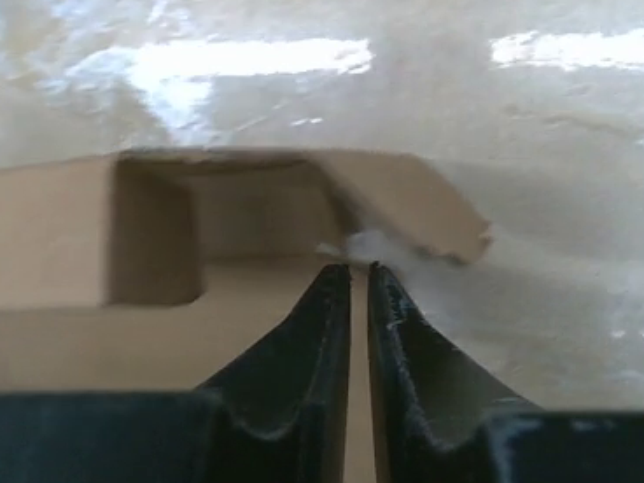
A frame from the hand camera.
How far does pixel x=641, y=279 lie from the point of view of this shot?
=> Depth: 0.162 m.
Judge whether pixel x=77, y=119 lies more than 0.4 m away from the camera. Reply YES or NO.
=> NO
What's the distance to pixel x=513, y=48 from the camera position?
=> Close to 0.164 m.
